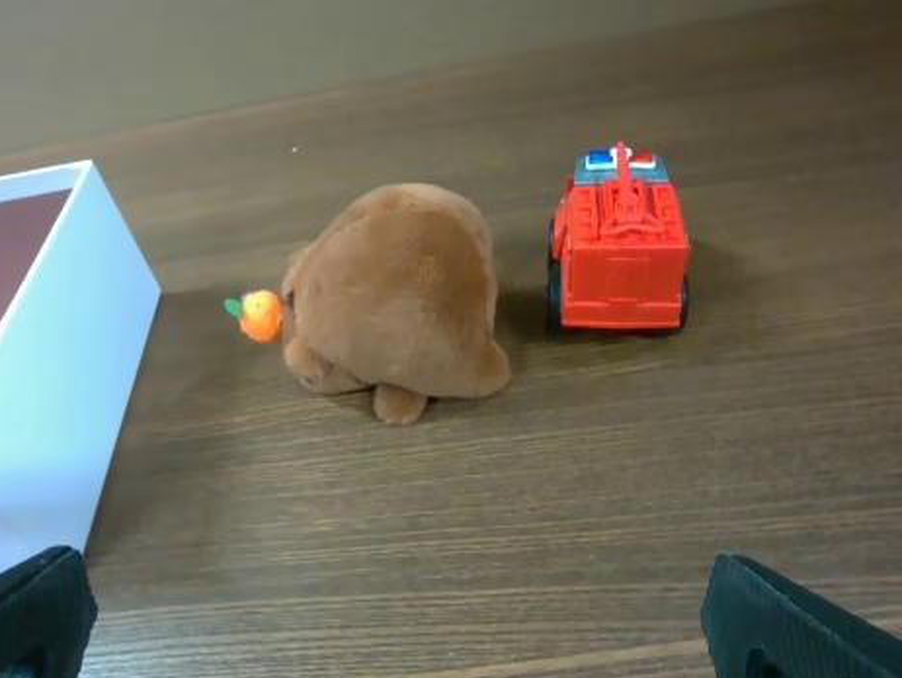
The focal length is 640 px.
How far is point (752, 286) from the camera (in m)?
0.32
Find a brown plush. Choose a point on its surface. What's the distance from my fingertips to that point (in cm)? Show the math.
Where the fingertips would meet: at (395, 582), depth ≈ 9.5 cm
Brown plush: at (391, 282), depth ≈ 24.8 cm
Ahead = object depth - fingertip depth = 24.8 - 9.5 = 15.3 cm
Right of the fingertips ≈ -0.2 cm
Down from the fingertips ≈ -6.1 cm
Total distance = √(ahead² + right² + down²) = √(15.3² + (-0.2)² + (-6.1)²) = 16.5 cm
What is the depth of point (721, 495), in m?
0.24
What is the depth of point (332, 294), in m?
0.26
